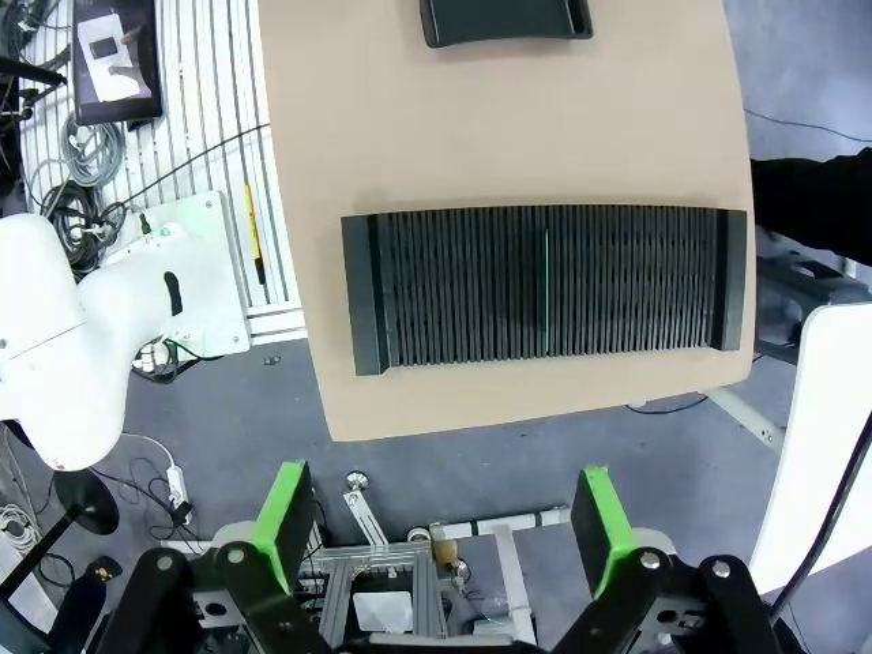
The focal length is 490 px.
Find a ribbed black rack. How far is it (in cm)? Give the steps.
Pixel: (451, 286)
Edges: (541, 206), (552, 356)
Apparent size = sqrt((552 - 541)**2 + (356 - 206)**2) = 150 px
Physical size ~ 17.6 cm
Distance from the camera = focal length * physical size / apparent size = 490 * 17.6 / 150 = 57.5 cm
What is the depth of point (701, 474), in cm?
169.6
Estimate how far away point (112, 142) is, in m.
0.614
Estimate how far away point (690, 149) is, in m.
0.522
